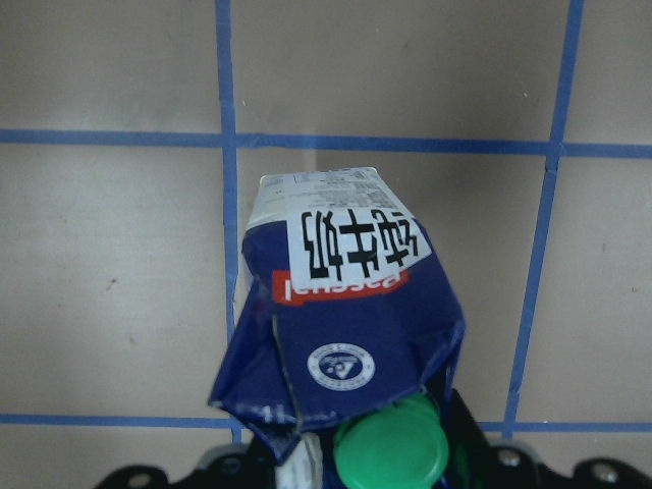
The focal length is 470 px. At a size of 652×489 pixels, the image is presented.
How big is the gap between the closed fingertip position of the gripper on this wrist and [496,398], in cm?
29.1

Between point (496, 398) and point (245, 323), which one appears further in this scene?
point (496, 398)

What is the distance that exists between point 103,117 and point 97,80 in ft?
0.081

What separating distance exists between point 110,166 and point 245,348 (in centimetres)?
26.6

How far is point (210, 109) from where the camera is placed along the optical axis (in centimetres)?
33.5

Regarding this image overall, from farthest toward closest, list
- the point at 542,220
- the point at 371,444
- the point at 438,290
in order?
1. the point at 542,220
2. the point at 438,290
3. the point at 371,444

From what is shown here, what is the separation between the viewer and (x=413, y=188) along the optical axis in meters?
0.353

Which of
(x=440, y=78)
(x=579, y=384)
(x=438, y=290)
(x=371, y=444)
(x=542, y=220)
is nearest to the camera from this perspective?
(x=371, y=444)

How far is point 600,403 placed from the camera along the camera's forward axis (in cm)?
41.0

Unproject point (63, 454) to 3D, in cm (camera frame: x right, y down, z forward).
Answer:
(-23.5, 18.7, 41.9)

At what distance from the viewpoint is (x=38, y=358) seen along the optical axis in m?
0.391

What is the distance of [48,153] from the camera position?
34.2cm

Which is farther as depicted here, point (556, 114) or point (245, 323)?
point (556, 114)

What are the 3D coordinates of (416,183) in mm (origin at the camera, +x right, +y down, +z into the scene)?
(65, -45, 352)

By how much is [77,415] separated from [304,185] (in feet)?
1.056

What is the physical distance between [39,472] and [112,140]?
12.26 inches

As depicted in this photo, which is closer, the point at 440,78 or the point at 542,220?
the point at 440,78

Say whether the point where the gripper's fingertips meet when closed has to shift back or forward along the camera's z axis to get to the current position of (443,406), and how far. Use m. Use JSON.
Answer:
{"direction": "back", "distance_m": 0.025}

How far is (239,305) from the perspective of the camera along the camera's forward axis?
37.9cm

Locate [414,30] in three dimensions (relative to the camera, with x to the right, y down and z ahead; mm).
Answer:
(58, -145, 321)

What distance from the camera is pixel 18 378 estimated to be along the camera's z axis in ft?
1.299

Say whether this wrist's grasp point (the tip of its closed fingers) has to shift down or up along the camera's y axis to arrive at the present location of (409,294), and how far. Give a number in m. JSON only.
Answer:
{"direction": "up", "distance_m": 0.042}

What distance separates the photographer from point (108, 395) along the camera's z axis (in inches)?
15.81

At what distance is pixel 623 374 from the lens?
1.319ft

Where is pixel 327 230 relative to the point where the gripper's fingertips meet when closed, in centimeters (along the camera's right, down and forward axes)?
(-1.2, -6.3, 2.1)

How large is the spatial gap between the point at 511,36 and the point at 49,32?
0.314m

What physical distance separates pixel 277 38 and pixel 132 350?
26.9cm
